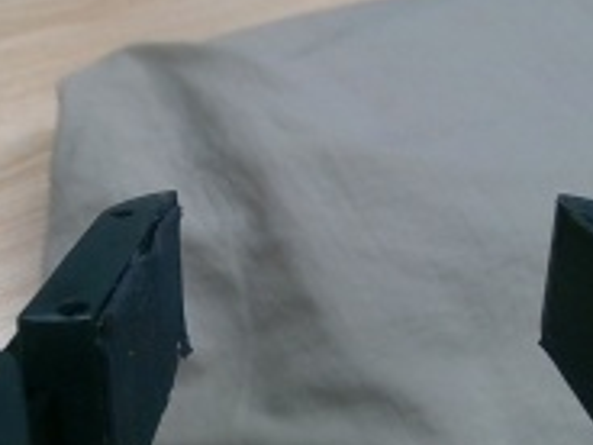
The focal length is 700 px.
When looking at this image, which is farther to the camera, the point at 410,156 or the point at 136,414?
the point at 410,156

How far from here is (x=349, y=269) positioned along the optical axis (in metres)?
0.163

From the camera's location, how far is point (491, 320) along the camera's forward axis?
0.560ft

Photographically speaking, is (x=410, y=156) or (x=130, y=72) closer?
(x=410, y=156)

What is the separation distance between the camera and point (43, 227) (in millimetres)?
222

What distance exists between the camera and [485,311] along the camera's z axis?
17.0 centimetres

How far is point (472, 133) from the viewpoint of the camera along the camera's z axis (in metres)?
0.200

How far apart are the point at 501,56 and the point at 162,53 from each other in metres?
0.112

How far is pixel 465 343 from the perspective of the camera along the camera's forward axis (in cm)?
16.7

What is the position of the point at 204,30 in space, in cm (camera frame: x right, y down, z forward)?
(-3.9, -8.3, 29.8)

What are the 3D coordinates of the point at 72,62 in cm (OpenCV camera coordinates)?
(-8.8, -6.3, 27.1)

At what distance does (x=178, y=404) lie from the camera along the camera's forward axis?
0.554 ft

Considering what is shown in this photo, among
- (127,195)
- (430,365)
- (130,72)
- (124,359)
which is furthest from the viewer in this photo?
(130,72)

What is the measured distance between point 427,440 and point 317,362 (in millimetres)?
29

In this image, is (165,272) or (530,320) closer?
(165,272)

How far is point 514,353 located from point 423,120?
0.226 ft

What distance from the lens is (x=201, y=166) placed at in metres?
0.183

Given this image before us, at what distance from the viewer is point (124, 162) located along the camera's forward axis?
187mm

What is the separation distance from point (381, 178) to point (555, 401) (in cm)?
6.9

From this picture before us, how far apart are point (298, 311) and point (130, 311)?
0.292 ft

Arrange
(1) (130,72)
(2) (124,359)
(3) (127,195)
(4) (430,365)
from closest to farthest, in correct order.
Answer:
1. (2) (124,359)
2. (4) (430,365)
3. (3) (127,195)
4. (1) (130,72)

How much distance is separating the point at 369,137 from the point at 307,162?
0.021 metres

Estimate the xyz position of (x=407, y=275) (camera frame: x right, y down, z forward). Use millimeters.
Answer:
(26, 13, 166)
